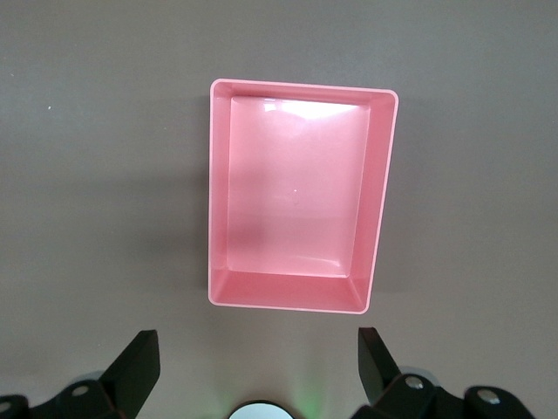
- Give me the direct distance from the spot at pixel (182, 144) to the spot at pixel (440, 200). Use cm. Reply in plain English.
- Estimated: 43.4 cm.
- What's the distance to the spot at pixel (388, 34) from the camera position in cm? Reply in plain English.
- 49.5 cm, roughly.
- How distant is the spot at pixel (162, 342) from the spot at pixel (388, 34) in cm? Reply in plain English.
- I'd say 65.6 cm.
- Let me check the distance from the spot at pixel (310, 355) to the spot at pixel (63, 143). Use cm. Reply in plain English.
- They're about 57.3 cm apart.
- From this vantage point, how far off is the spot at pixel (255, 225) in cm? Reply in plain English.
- About 57.8 cm from the camera.
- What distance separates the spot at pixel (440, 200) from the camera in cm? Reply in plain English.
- Roughly 55.9 cm from the viewpoint.
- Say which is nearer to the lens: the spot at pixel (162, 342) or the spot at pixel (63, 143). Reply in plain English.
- The spot at pixel (63, 143), by the look of it.
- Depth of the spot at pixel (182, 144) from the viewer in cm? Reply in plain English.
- 54.3 cm or so.
